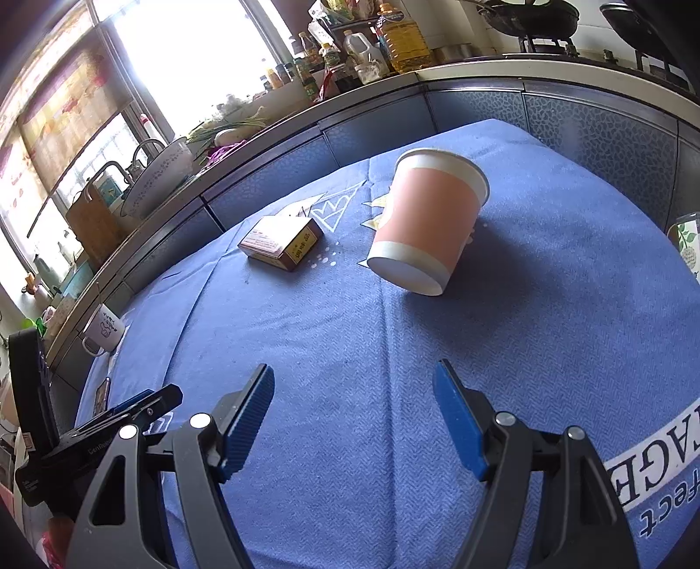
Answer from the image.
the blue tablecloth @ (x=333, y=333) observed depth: 20 centimeters
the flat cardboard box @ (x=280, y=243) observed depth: 27 centimeters
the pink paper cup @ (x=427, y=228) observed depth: 14 centimeters
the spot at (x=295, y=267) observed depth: 28 centimeters
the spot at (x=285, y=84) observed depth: 91 centimeters
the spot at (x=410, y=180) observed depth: 15 centimeters
